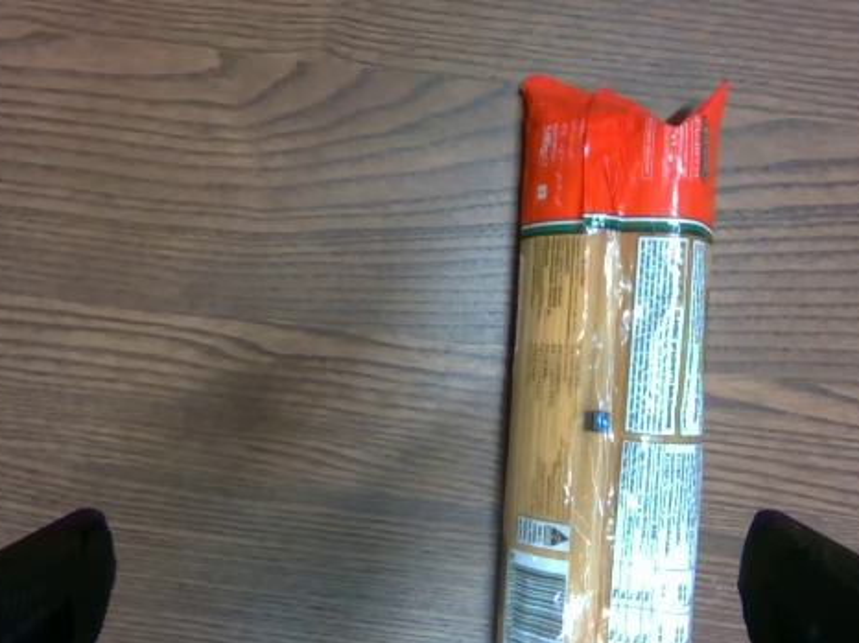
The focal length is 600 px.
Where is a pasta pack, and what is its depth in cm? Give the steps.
Pixel: (622, 166)
Endpoints: (514, 368), (701, 377)
Size in the image = sqrt((701 - 514)**2 + (377 - 368)**2) = 187 px
Physical size ~ 7.2 cm
Distance = focal length * physical size / size in the image = 600 * 7.2 / 187 = 23.1 cm
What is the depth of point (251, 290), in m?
0.272
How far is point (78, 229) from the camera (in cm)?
27.3
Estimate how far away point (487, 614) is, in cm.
27.0
